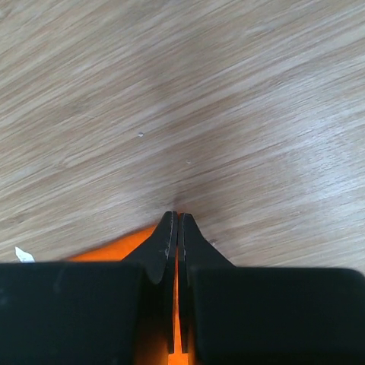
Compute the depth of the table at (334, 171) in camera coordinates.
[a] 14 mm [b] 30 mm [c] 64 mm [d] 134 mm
d
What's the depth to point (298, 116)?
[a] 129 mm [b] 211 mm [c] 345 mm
a
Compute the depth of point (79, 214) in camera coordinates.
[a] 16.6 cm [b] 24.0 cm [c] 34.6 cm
a
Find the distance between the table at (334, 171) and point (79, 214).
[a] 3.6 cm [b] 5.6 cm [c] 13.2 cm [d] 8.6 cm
c
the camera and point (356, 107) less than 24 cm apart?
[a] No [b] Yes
b
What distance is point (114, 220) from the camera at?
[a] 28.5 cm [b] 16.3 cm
b
